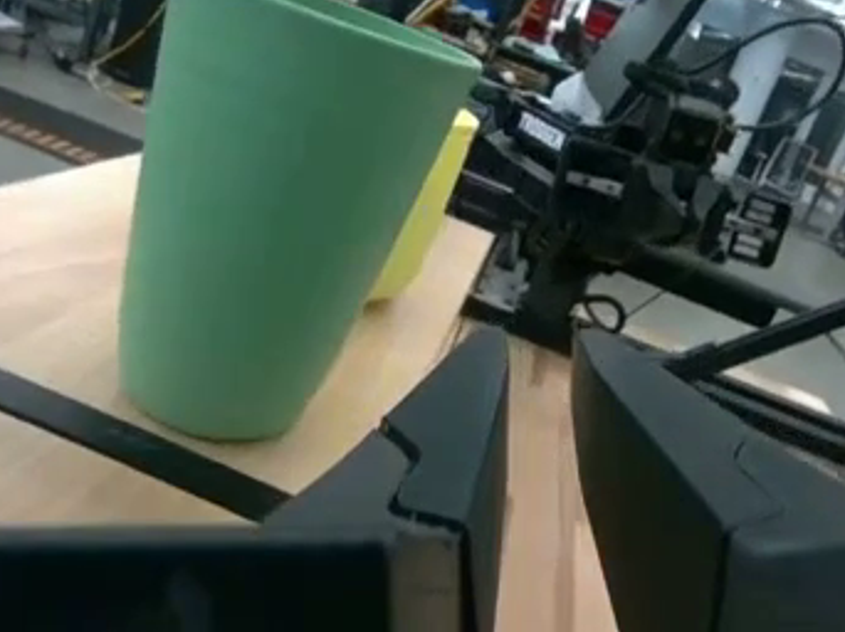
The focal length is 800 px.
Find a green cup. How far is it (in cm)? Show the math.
Position in the image: (290, 193)
Edges: (140, 170), (385, 262)
Apparent size = √((385 − 140)² + (262 − 170)²) = 262 px
Real size ≈ 6.9 cm
Depth = focal length × real size ÷ apparent size = 800 × 6.9 ÷ 262 = 21.1 cm
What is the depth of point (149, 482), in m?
0.207
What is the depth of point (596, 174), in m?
0.657
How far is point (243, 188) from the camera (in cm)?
19.7
